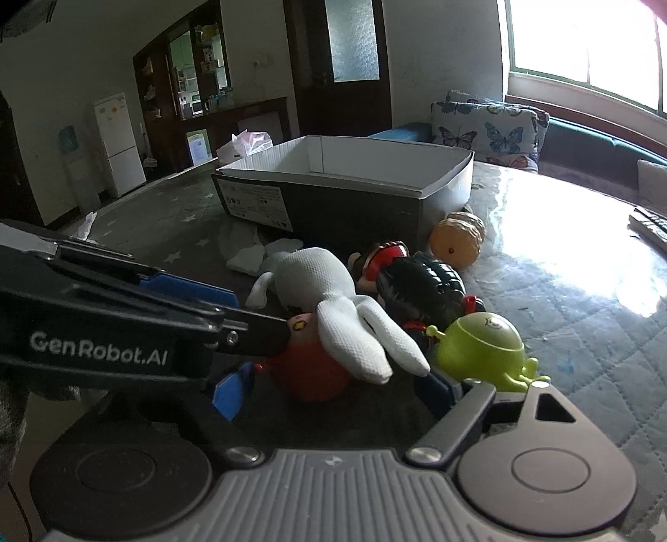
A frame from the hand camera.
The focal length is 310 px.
Depth order question: does the orange ball-shaped toy seen at x=456, y=244 come after the white fridge seen at x=118, y=145 going away from the camera?
=> Nope
Work out how far the spot at x=596, y=240 is from the camera's viewpoint.
=> Approx. 29.5 centimetres
I want to know how far the ribbed black-and-red toy seen at x=421, y=287 is from the camera.
=> Approx. 18.5 centimetres
From the camera's point of view, which is nearer: the spot at x=278, y=157 or the spot at x=428, y=515?
=> The spot at x=428, y=515
How far away does the spot at x=80, y=205 sit from the point where this was shot?
=> Approx. 338.1 centimetres
Checking: how far is the spot at x=315, y=410 from my camera right now?
=> Approx. 17.1 centimetres
Is the distance from the camera to the spot at x=90, y=162 smaller than the distance from the camera to the spot at x=267, y=231?
=> Nope
